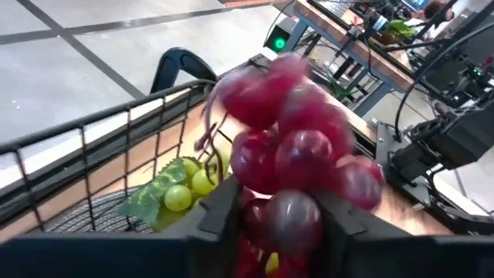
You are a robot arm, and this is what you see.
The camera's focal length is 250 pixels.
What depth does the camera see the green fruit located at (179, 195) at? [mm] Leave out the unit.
154
